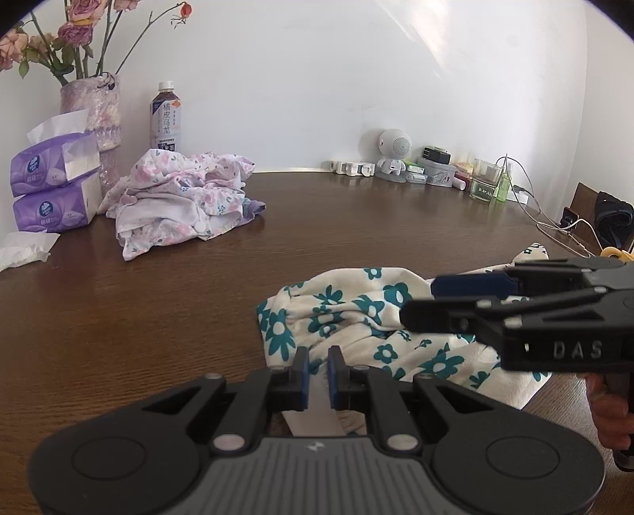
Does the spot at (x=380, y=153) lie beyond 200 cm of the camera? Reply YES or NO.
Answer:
NO
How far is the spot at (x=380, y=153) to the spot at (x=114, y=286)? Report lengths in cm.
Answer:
Approximately 69.4 cm.
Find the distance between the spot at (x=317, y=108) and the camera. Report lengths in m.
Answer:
0.588 m, roughly.
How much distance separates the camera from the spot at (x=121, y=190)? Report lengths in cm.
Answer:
Close to 32.1 cm.
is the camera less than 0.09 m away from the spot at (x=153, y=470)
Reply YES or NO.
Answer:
YES
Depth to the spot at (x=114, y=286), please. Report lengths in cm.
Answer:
Roughly 23.5 cm from the viewpoint.
